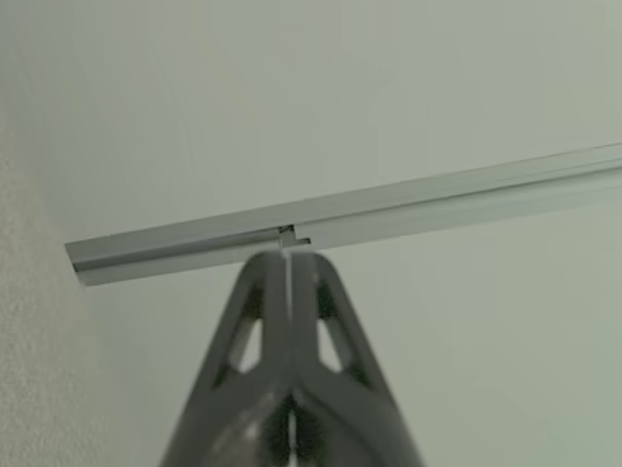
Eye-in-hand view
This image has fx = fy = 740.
The spot at (154, 272) — depth?
[A] 143 cm
[B] 84 cm
B
For the spot at (506, 463) and the spot at (181, 20), how much farther from the camera is the first?
[A] 66 cm
[B] 34 cm
[C] 17 cm
B
What distance separates the spot at (264, 194) from the camera?
[A] 41 cm
[B] 21 cm
[C] 152 cm
[D] 79 cm
D
How far away does the spot at (153, 35) sit from the point where this was shot?
[A] 69 cm
[B] 33 cm
A
Camera distance of the spot at (415, 269)?
[A] 86 cm
[B] 178 cm
A
